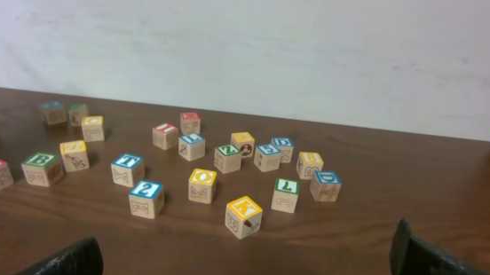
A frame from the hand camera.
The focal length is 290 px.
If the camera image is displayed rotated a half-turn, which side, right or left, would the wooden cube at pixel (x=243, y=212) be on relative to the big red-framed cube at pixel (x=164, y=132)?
left
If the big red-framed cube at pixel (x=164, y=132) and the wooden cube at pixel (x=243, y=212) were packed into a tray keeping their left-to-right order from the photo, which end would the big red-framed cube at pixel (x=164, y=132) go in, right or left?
left
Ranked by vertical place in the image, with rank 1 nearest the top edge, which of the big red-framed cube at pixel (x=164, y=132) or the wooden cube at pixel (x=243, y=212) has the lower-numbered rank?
the big red-framed cube
